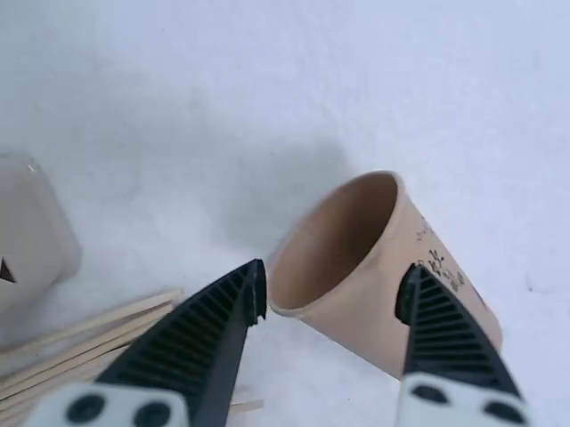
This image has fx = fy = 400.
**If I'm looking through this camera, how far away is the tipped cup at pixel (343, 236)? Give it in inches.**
Estimated at 8 in.

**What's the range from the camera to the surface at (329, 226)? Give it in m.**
The surface at (329, 226) sits about 0.20 m away.

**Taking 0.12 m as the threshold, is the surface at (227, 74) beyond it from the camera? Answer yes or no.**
Yes.

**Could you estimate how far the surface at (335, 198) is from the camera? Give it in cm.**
Somewhere near 20 cm.

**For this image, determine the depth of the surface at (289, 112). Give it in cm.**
Looks like 19 cm.

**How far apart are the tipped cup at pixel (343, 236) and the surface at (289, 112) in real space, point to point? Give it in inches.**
Looks like 3 in.

